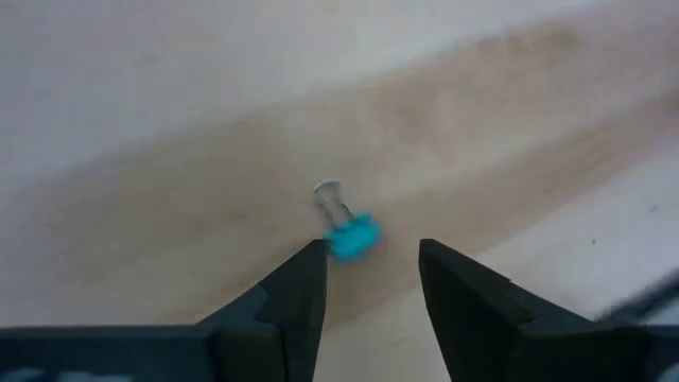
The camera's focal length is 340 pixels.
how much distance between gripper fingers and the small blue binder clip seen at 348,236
The small blue binder clip seen at 348,236 is 1 cm away.
